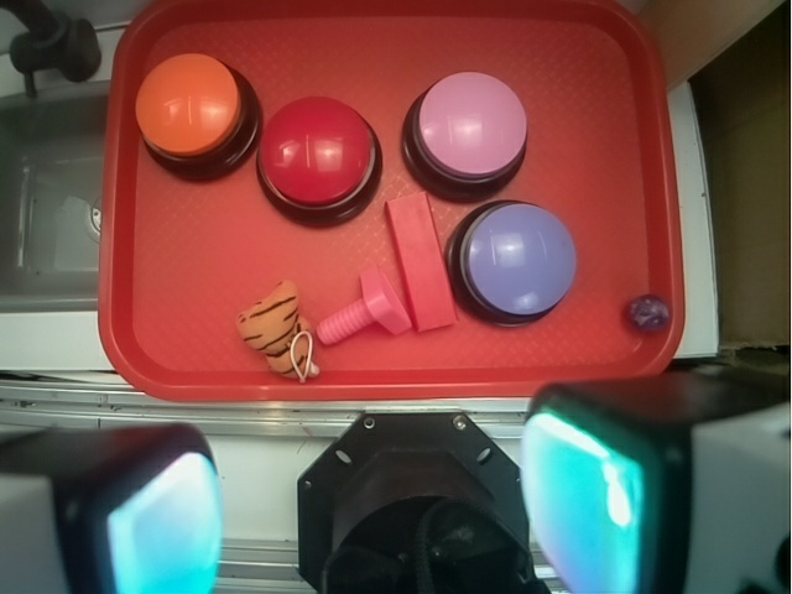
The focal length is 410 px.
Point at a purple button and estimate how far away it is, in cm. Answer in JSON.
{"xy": [519, 258], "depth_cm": 26.1}
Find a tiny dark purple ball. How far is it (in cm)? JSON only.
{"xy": [646, 312], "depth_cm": 27.4}
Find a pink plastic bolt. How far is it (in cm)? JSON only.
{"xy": [365, 309], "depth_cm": 28.2}
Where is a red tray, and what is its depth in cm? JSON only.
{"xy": [373, 381], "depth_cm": 28.4}
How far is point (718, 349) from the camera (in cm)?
29.9
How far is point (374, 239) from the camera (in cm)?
29.9
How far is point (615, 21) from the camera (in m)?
0.291
